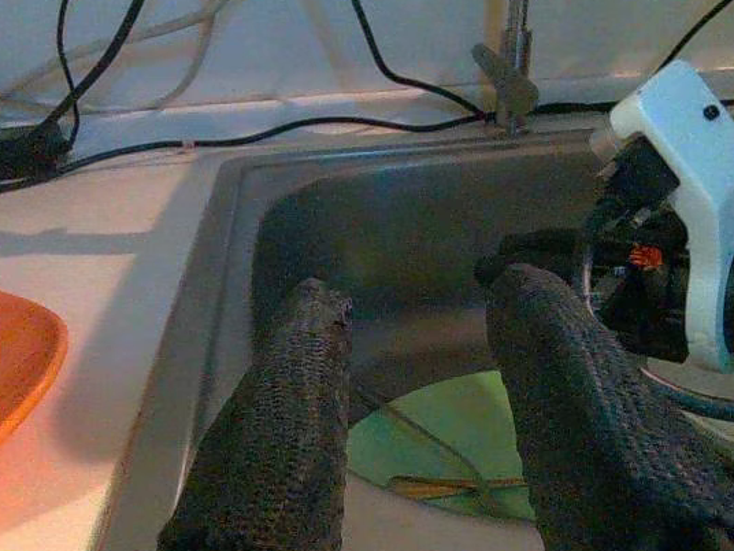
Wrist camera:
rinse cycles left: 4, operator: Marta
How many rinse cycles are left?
There are 4 rinse cycles left.

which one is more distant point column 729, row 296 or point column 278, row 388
point column 729, row 296

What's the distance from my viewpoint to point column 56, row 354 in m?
0.200

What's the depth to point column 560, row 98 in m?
0.551

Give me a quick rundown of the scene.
The view looks down into a metal sink set in a pale countertop, with two dark textured gripper fingers reaching over it. Black cables run along the wall behind, and part of a white and black device is on the right. Part of an orange object shows at the left edge.

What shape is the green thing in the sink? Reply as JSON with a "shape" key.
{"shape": "round"}

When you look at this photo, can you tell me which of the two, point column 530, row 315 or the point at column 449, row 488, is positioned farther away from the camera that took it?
point at column 449, row 488

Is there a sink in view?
Yes, there's a metal sink in view.

